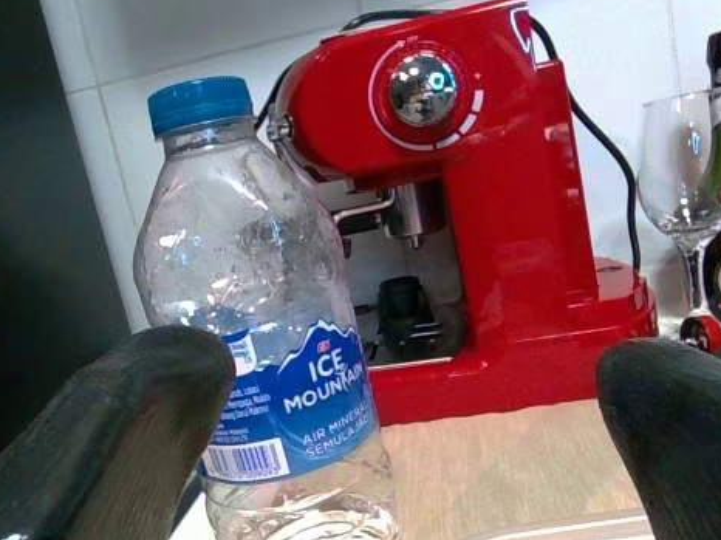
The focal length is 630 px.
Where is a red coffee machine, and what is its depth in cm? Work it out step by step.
Location: (437, 112)
Edge pixels: (388, 26), (535, 404)
Apparent span = sqrt((535 - 388)**2 + (404 - 26)**2) = 406 px
True span ~ 27.5 cm
Depth = focal length * true span / apparent span = 630 * 27.5 / 406 = 42.7 cm
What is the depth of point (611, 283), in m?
0.475
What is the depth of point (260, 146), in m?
0.197
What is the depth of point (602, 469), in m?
0.344
